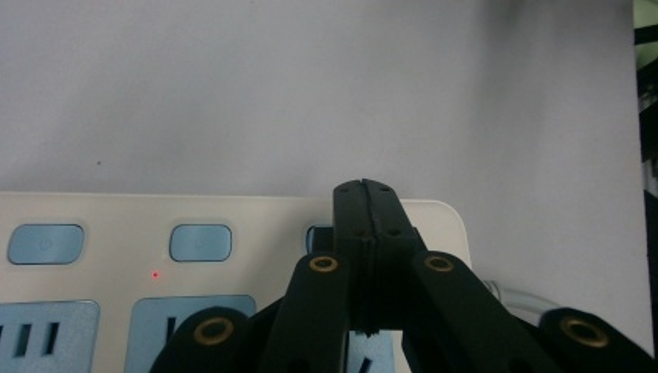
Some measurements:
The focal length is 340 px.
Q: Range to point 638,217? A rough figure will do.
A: 0.18 meters.
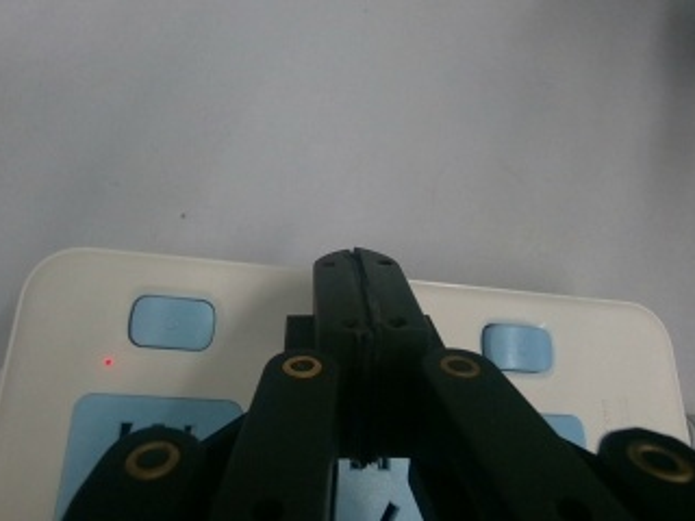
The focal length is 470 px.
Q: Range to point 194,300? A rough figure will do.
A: 0.10 meters.
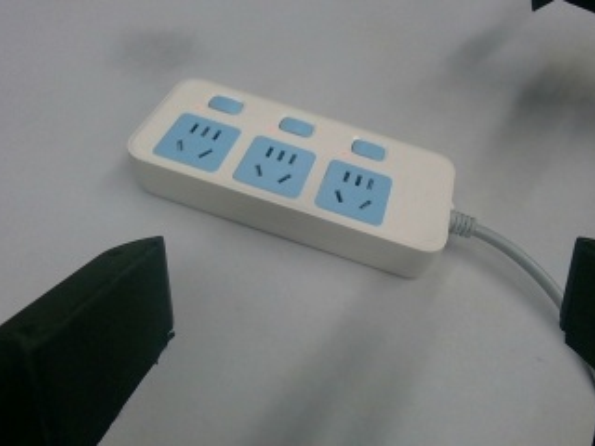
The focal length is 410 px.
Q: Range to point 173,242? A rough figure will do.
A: 0.21 meters.
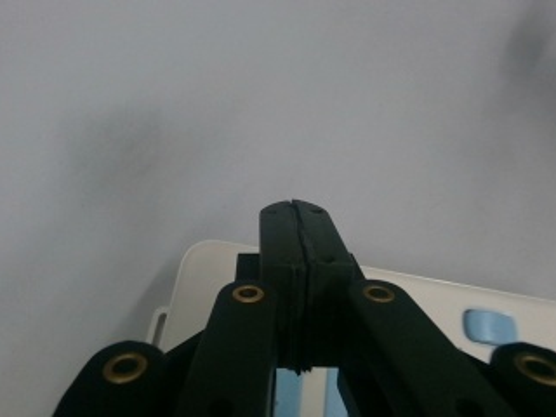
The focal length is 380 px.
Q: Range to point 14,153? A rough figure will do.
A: 0.18 meters.
